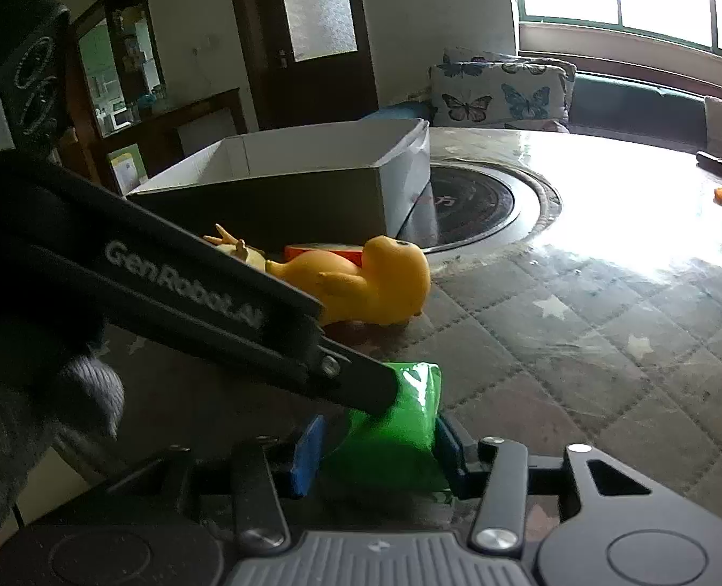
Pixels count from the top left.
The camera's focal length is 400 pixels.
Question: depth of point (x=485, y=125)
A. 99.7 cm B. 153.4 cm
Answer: B. 153.4 cm

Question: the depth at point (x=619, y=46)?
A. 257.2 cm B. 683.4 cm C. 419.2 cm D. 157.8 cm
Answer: D. 157.8 cm

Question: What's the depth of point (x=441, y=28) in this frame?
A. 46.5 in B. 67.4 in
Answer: B. 67.4 in

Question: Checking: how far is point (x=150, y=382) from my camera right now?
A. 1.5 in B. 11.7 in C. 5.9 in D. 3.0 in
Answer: B. 11.7 in

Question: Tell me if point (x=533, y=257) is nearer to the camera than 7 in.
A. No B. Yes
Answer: A. No

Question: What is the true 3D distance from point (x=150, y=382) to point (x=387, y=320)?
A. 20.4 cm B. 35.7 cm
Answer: A. 20.4 cm

